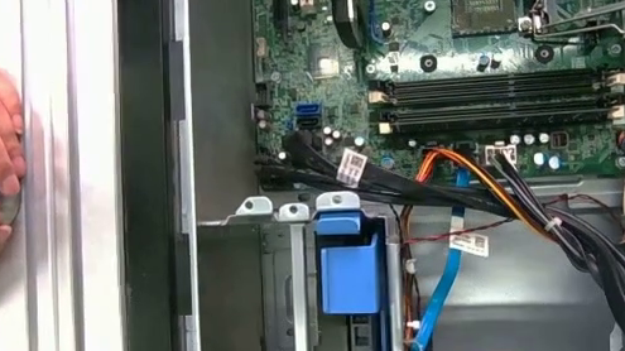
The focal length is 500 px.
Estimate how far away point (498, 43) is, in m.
0.332
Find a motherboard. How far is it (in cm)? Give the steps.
Pixel: (426, 18)
Endpoints: (255, 34), (624, 34)
Apparent span = 624 − 255 = 369 px
True span ≈ 24.7 cm
Distance = focal length × true span ÷ apparent span = 500 × 24.7 ÷ 369 = 33.5 cm
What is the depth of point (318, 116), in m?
0.339
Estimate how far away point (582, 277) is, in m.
0.338
